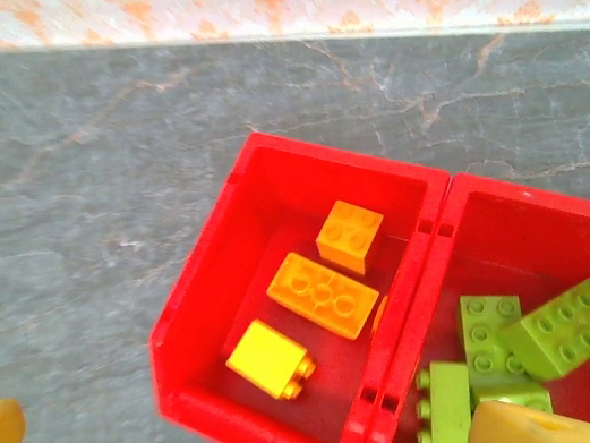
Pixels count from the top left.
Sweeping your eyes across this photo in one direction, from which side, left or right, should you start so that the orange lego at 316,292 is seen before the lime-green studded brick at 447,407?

left

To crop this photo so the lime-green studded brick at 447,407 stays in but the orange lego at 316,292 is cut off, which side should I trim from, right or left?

left

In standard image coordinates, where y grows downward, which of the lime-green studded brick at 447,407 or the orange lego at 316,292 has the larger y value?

the lime-green studded brick

